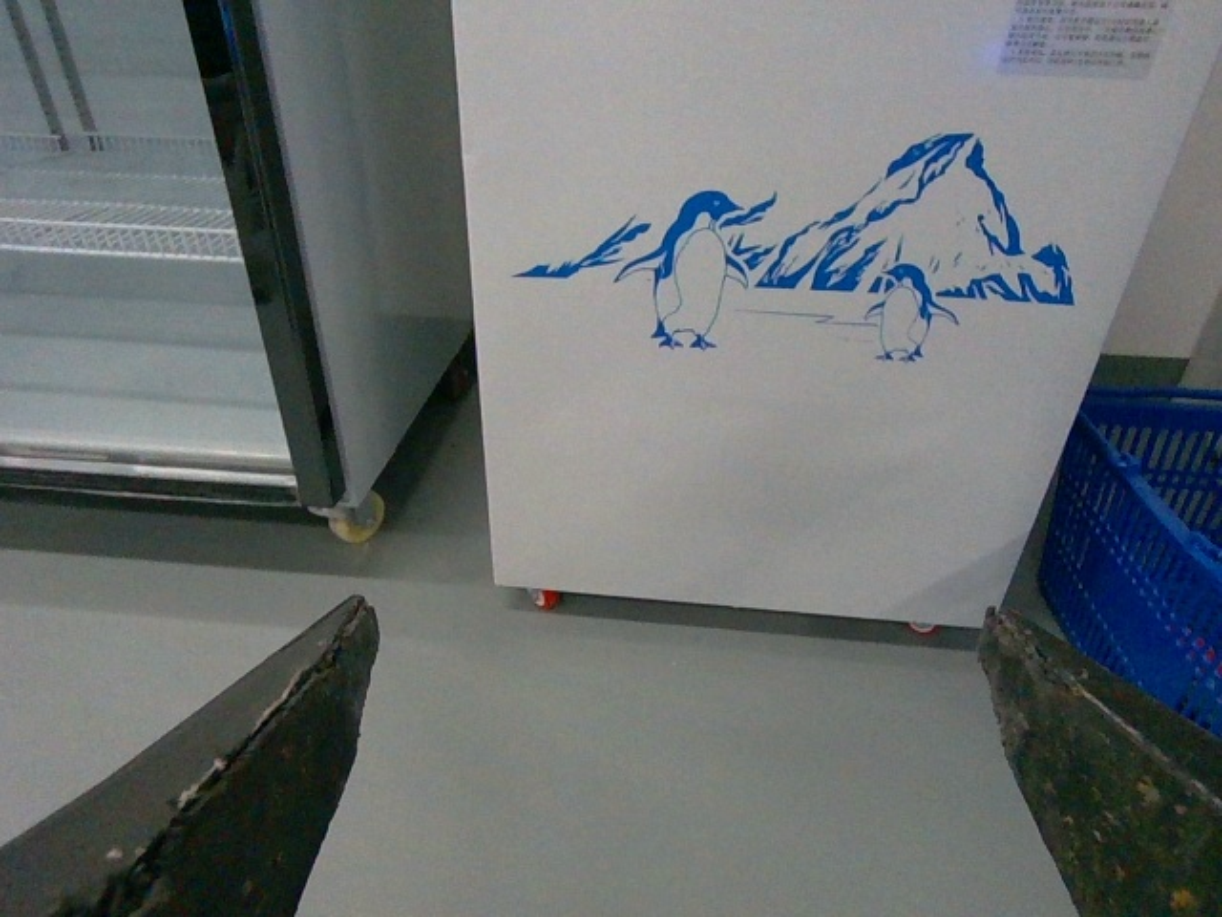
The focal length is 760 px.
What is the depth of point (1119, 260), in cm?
54.5
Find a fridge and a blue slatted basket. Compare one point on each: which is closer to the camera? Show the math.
Fridge: pixel (804, 253), depth: about 57.7 cm
Blue slatted basket: pixel (1131, 568), depth: about 69.6 cm
Compare the depths: 57.7 < 69.6
Closer: fridge
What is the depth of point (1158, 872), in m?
0.07
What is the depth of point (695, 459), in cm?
67.8
